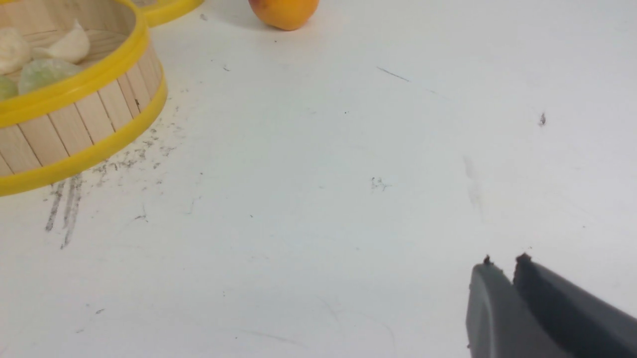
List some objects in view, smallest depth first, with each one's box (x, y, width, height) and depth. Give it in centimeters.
1. yellow bamboo steamer basket: [0, 0, 167, 195], 31.4 cm
2. pale green dumpling: [18, 59, 64, 36], 34.1 cm
3. pale green dumpling: [0, 76, 18, 25], 34.3 cm
4. white dumpling: [32, 19, 58, 45], 39.2 cm
5. white dumpling: [0, 27, 31, 48], 39.4 cm

